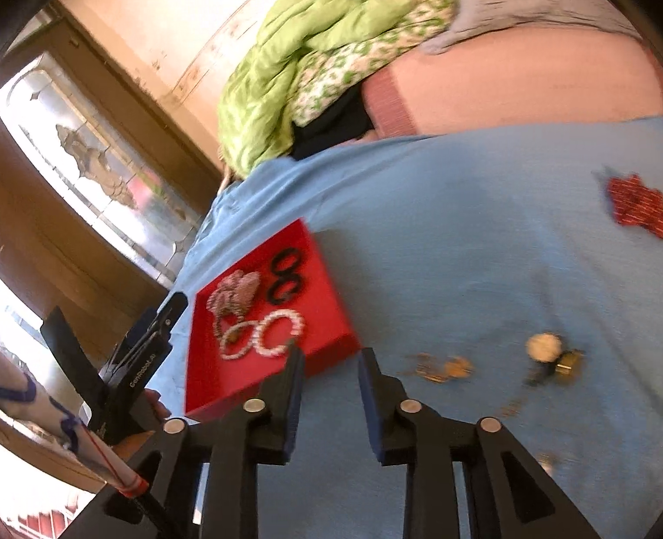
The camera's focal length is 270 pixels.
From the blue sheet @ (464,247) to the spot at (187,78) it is 1256 mm.
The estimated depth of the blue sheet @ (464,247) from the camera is 260 mm.
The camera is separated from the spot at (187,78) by 817 mm.
